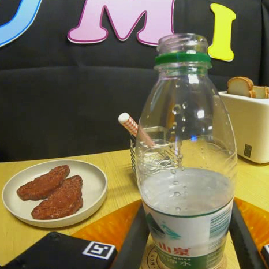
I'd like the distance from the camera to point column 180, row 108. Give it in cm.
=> around 8.9cm
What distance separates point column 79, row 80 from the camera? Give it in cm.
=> around 47.4cm
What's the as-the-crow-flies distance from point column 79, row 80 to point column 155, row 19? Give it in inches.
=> around 12.7in
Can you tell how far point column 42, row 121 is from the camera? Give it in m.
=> around 0.465m
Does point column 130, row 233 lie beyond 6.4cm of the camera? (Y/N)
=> Y
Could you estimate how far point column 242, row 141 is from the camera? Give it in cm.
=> around 38.0cm
